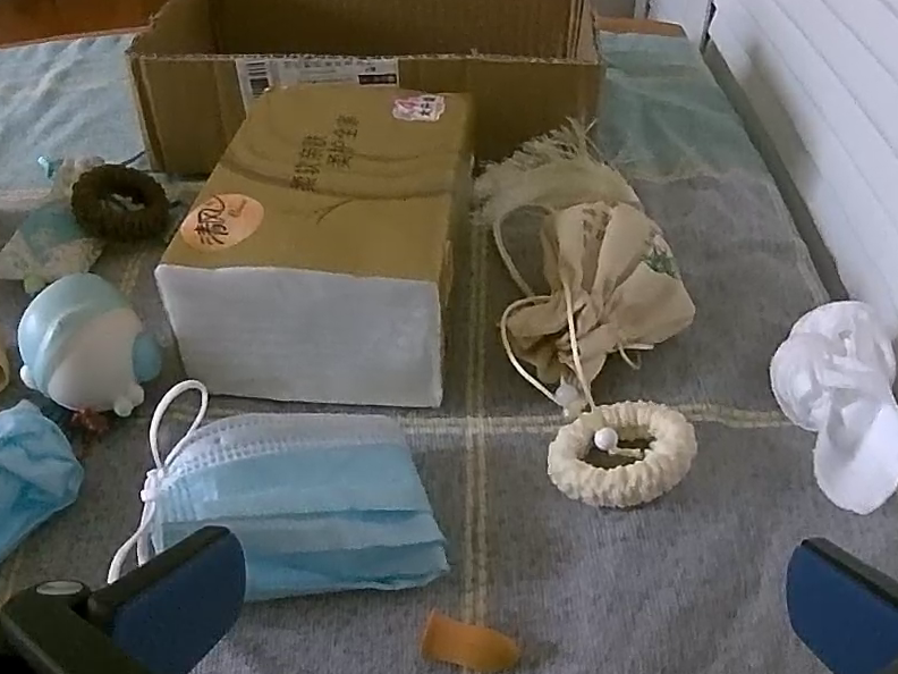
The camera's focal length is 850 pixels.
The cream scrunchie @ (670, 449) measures 0.047 m across.
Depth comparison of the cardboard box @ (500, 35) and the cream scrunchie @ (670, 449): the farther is the cardboard box.
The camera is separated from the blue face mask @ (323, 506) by 0.226 m.
